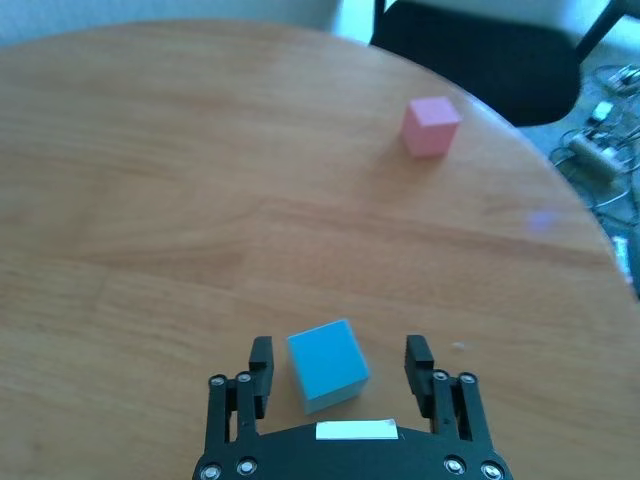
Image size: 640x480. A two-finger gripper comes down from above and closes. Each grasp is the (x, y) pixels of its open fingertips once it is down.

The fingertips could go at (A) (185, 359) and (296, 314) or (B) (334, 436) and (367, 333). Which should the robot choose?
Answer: B

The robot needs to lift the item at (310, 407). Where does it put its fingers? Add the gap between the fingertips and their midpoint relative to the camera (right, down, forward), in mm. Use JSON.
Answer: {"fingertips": [[274, 390], [372, 355]], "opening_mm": 52, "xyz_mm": [5, 64, 195]}

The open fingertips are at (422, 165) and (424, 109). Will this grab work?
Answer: Yes

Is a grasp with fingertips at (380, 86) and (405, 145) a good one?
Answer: No

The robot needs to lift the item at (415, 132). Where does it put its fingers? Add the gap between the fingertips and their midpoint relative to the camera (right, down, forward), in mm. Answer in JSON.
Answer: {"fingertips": [[393, 140], [457, 132]], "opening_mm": 53, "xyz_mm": [85, -83, 301]}

